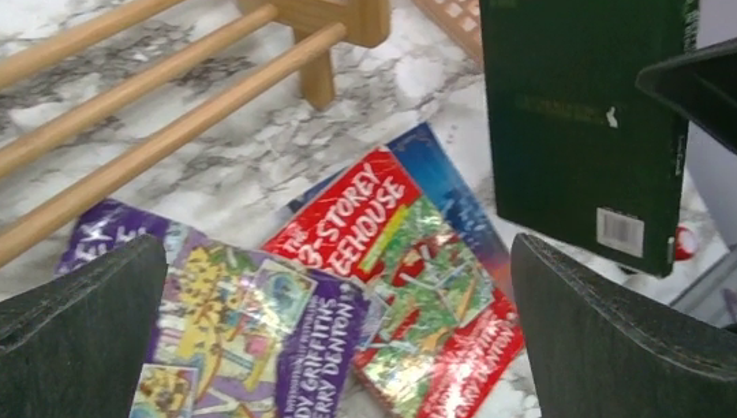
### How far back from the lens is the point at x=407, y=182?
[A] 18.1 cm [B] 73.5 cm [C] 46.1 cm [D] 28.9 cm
[C]

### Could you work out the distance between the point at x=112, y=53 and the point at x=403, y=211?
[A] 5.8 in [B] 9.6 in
[B]

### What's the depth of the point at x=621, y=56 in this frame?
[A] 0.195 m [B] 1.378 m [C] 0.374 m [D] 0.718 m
[C]

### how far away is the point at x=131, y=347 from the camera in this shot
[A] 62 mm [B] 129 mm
[B]

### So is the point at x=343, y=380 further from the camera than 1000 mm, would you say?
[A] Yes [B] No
[B]

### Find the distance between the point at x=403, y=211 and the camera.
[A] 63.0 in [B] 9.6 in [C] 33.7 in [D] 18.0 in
[D]

